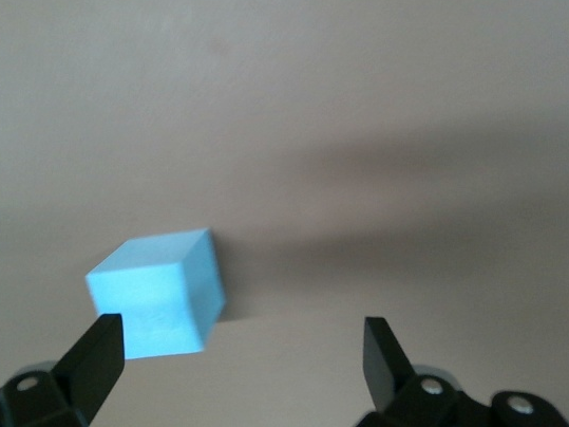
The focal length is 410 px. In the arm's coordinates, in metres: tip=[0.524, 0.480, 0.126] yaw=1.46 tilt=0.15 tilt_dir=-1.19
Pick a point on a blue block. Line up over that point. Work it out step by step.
Blue block: at (157, 293)
Spot straight below the gripper: (281, 224)
Error right in the picture ≈ -0.068 m
Error up in the picture ≈ -0.025 m
Picture right, in the arm's axes = (cos(yaw), sin(yaw)) = (cos(1.46), sin(1.46)) = (0.111, 0.994)
Picture up, in the arm's axes = (-sin(yaw), cos(yaw)) = (-0.994, 0.111)
Move = error right · picture right + error up · picture up = -0.068 · (0.111, 0.994) + (-0.025) · (-0.994, 0.111) = (0.017, -0.070) m
New position = tip + move = (0.524, 0.480) + (0.017, -0.070) = (0.541, 0.410) m
Length of the move = √(0.017² + (-0.070)²) = 0.072 m
Already lined up (within 0.02 m)? 0.072 ≥ 0.02, so no
